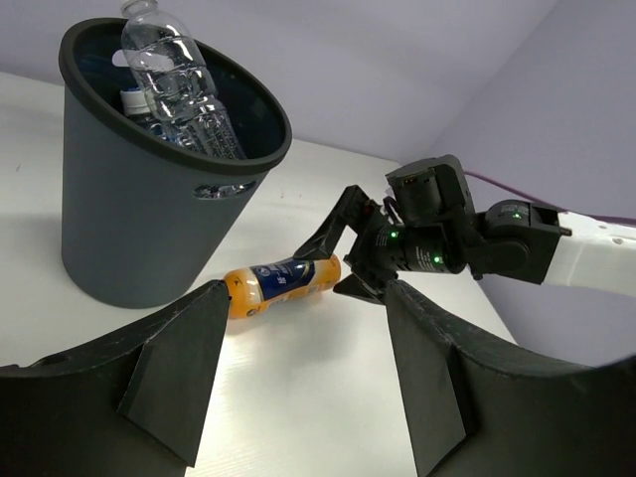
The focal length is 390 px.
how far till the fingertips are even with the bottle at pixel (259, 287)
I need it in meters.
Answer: roughly 0.169 meters
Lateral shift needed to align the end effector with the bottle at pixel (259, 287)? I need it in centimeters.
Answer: left 6.6 centimeters
